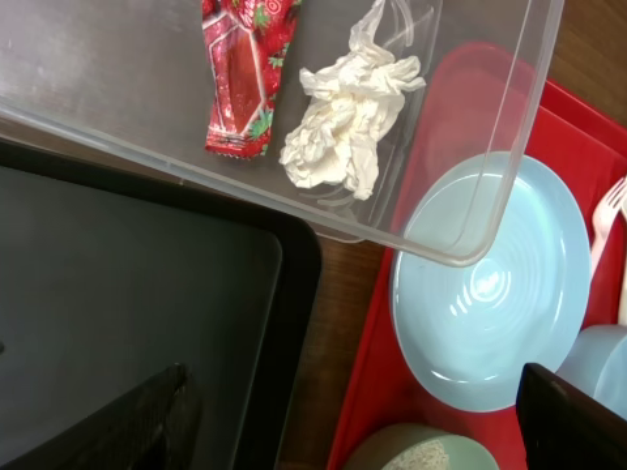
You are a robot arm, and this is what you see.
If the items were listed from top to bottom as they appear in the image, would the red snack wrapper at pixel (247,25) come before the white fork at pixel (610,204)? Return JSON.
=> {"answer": "yes"}
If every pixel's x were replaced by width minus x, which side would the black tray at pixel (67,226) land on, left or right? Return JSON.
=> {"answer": "right"}
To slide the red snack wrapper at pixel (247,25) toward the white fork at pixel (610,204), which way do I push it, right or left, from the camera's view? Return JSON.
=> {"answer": "right"}
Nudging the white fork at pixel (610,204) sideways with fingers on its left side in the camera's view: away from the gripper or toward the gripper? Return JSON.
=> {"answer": "away from the gripper"}
